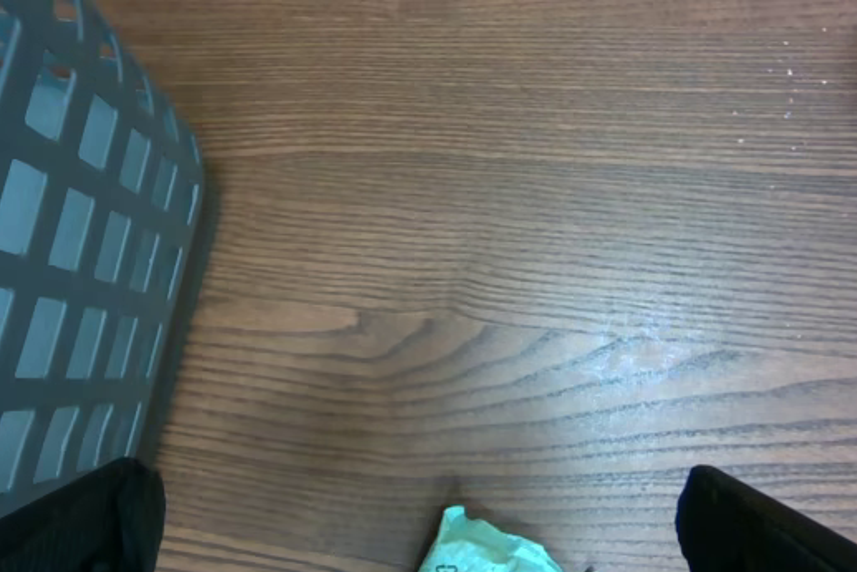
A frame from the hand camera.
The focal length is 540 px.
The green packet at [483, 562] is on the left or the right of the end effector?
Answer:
right
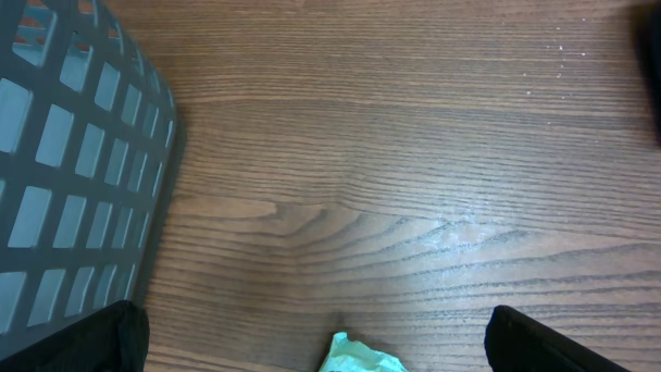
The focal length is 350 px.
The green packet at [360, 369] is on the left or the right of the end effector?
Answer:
right
